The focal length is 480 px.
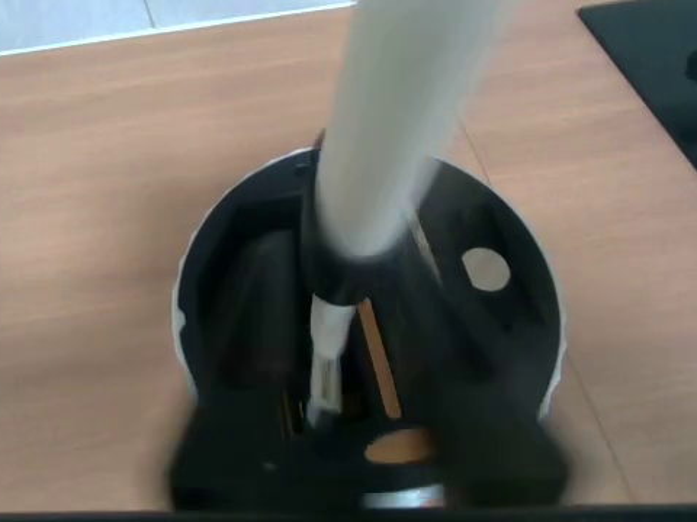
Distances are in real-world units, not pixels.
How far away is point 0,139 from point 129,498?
36.7 centimetres

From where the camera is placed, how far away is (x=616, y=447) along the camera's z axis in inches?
13.37

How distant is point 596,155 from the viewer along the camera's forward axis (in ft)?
1.543

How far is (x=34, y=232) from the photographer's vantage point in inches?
14.90

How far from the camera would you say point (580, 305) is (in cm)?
39.0

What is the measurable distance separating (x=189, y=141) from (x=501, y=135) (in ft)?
0.999

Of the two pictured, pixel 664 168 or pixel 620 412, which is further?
pixel 664 168

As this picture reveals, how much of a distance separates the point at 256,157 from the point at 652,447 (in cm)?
38.7

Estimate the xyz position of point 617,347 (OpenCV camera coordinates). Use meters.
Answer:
(0.205, 0.067, 0.375)

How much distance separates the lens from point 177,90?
47.3 cm

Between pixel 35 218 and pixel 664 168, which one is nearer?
pixel 35 218

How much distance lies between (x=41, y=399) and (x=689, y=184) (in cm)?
58.2

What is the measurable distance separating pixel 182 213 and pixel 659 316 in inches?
15.82

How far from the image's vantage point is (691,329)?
0.389 meters

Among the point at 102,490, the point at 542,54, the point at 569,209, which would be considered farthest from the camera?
the point at 542,54

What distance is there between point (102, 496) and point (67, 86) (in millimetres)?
407

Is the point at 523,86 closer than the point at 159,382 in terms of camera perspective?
No

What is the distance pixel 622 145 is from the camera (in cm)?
47.9

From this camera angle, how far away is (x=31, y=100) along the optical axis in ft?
1.487

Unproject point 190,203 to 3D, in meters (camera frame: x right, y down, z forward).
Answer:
(-0.141, -0.051, 0.406)

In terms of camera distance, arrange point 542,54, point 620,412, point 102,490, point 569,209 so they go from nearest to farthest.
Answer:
1. point 102,490
2. point 620,412
3. point 569,209
4. point 542,54

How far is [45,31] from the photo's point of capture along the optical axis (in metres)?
0.503

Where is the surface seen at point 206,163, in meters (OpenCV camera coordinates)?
(-0.133, -0.092, 0.429)
